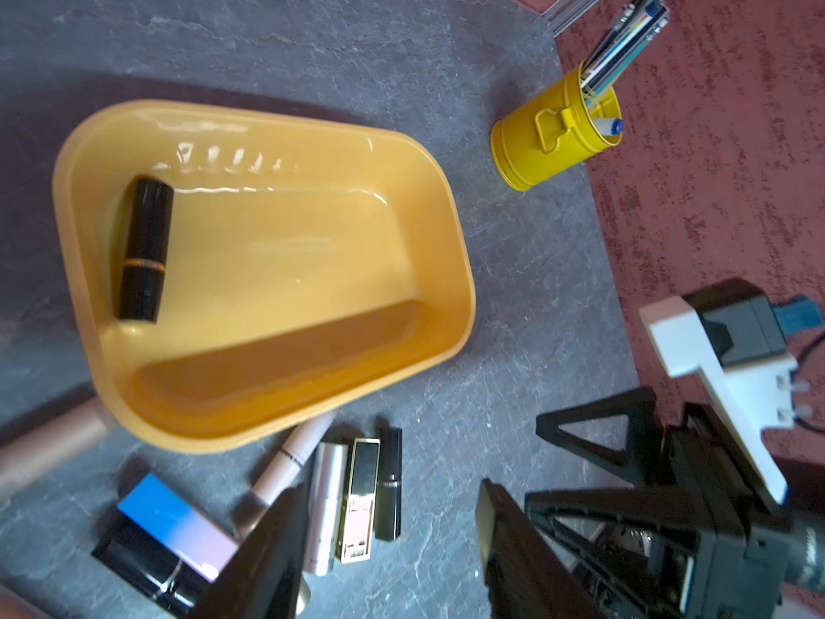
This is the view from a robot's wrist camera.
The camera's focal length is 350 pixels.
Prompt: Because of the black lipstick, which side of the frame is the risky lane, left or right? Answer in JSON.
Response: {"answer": "left"}

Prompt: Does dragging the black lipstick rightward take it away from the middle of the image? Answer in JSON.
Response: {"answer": "no"}

